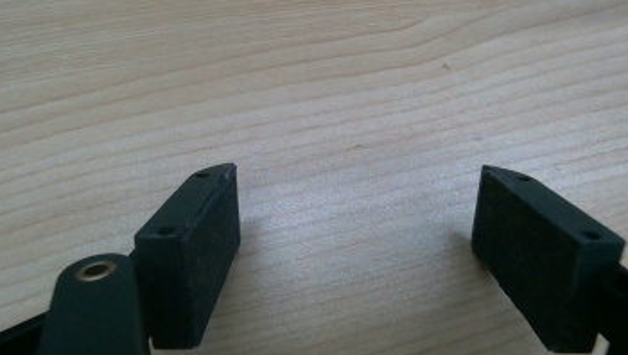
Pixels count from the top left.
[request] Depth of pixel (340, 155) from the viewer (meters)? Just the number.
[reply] 0.120
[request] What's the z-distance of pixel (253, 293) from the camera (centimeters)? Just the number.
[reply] 10.1
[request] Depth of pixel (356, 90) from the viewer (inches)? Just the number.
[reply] 5.2
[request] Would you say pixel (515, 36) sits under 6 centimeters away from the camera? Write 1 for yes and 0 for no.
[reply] 0
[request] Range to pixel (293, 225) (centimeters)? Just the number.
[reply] 11.0
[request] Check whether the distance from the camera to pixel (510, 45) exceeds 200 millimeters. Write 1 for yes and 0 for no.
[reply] 0
